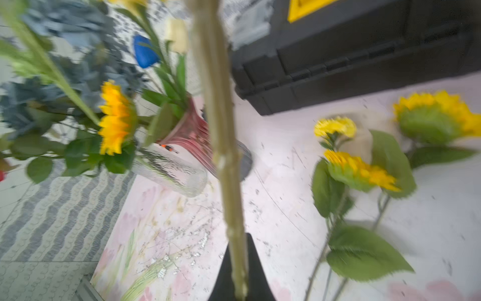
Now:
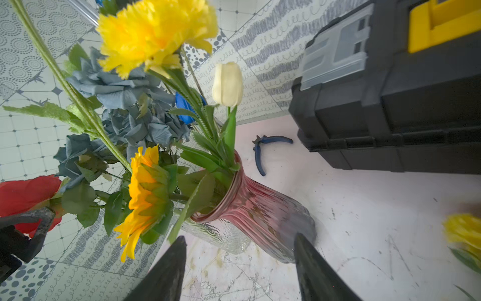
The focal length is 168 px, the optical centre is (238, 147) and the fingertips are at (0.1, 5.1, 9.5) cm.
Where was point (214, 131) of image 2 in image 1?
[170, 67]
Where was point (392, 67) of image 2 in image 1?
[281, 30]
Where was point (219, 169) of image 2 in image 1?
[174, 101]
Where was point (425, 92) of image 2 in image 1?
[296, 45]
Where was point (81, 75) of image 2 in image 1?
[39, 12]
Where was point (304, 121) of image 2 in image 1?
[236, 74]
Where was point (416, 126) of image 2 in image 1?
[297, 69]
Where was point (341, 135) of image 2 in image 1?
[260, 82]
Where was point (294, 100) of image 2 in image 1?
[229, 58]
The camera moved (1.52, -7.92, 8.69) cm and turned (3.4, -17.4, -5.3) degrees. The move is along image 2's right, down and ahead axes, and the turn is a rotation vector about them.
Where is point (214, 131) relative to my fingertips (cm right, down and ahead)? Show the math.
Same point in image 1: (170, 67)
Lens distortion: small, but non-square pixels can throw off triangulation
Estimated depth ≈ 16.2 cm
Right of the camera = (x - centre x) * depth / focal length = (214 - 238) * 16.2 / 168 = -2.3 cm
Down from the camera = (y - centre y) * depth / focal length = (131 - 147) * 16.2 / 168 = -1.5 cm
Offset = (right, down, depth) - fingertips = (-2.3, -1.5, 16.2) - (0.1, 5.1, 9.5) = (-2.4, -6.6, 6.7) cm
Would the fingertips close on that exact spot? no
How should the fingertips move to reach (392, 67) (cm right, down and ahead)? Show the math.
Same point in image 1: (281, 30)
Lens distortion: small
Without the rotation = (281, 30) rotated by (-3.4, 17.4, 5.3) degrees = (351, 36)
Shift in x = 351 - 392 = -41 px
Pixels from centre = 351 - 238 = 113 px
Depth = (focal length * move right - pixels from centre * move ahead) / shift = (168 * 1.52 - 113 * 8.69) / (-41) = (255.36 - 981.97) / (-41) = -726.61 / (-41) = 17.7 cm
Right of the camera ≈ 16.3 cm
Down from the camera ≈ -7.9 cm
Offset = (right, down, depth) - fingertips = (16.3, -7.9, 17.7) - (0.1, 5.1, 9.5) = (16.2, -13.0, 8.2) cm
Would the fingertips close on that exact spot? no
